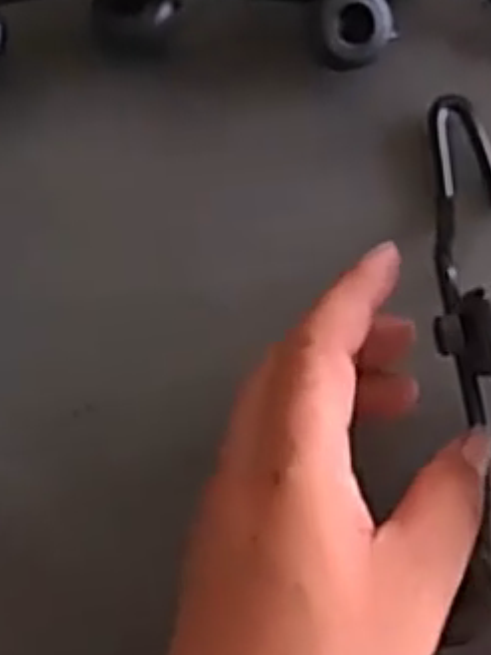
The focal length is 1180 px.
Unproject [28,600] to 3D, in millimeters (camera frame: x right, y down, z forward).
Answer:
(-76, 96, 437)

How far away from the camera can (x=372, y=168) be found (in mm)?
460

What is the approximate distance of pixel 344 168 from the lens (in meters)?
0.46

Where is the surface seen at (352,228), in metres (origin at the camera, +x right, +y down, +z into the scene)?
(0.042, -0.039, 0.461)

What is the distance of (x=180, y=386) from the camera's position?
460 millimetres

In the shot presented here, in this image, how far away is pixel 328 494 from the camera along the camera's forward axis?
33.2 cm

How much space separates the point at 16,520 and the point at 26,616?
0.110 feet

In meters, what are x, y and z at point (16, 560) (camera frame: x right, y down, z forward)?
(-0.081, 0.082, 0.441)

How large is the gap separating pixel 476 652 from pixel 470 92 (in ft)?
0.70

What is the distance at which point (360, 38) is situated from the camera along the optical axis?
448mm

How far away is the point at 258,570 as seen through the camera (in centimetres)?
32.5

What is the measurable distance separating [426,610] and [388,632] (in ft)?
0.04

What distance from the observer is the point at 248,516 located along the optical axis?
1.090 ft

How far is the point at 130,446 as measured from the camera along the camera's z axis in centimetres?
45.5

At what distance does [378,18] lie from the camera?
1.456 ft

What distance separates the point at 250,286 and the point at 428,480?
142 millimetres
